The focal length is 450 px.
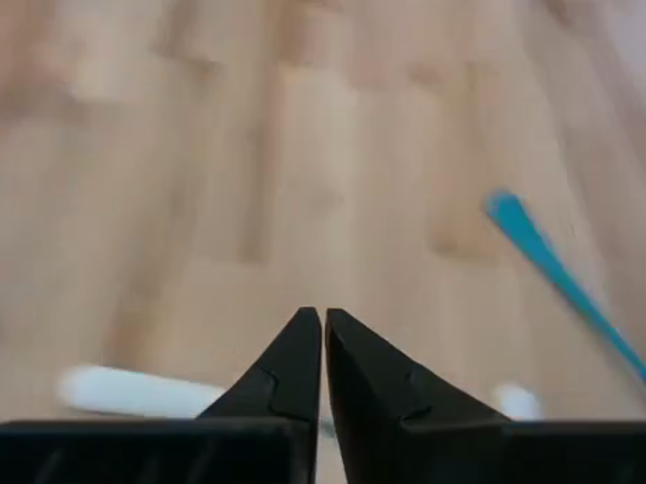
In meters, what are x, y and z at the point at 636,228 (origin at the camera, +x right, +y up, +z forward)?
(0.174, 0.008, 0.266)

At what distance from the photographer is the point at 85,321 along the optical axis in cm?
20.0

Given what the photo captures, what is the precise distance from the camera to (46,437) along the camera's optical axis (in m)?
0.032

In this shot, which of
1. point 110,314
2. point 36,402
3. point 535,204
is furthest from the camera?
point 535,204

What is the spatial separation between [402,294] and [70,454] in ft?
0.667

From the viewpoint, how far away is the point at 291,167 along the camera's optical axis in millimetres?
261

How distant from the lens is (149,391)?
0.617 ft

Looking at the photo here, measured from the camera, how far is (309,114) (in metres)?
0.285

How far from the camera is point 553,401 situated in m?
0.209

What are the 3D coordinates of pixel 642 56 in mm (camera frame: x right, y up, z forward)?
(233, 136, 351)

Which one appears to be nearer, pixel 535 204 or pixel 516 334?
pixel 516 334

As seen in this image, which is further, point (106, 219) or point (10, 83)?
point (10, 83)

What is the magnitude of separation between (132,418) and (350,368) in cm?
14.3

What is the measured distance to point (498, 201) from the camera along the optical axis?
0.868 feet

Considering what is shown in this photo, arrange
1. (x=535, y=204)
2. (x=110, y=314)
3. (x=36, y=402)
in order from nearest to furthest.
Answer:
(x=36, y=402) < (x=110, y=314) < (x=535, y=204)

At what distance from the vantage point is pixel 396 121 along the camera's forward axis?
28.9 centimetres

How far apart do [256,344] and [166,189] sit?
0.102m

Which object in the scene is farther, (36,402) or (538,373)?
(538,373)

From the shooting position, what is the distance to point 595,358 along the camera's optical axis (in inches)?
8.74

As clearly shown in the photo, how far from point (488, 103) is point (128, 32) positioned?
0.252m

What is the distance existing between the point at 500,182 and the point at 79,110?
0.847 feet

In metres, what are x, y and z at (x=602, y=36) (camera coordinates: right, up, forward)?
(0.210, 0.155, 0.360)

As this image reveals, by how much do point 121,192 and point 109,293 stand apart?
0.200 ft
